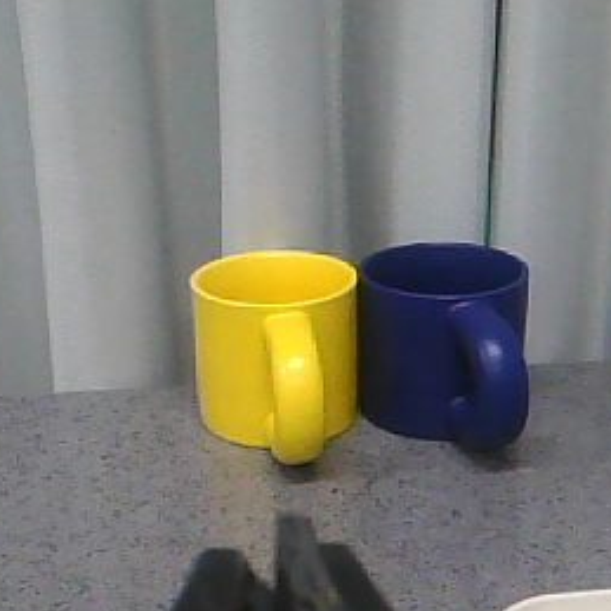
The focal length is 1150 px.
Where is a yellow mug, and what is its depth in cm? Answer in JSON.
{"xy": [274, 312], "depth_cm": 56.9}
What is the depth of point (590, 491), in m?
0.547
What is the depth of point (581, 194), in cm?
65.6
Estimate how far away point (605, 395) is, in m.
0.646
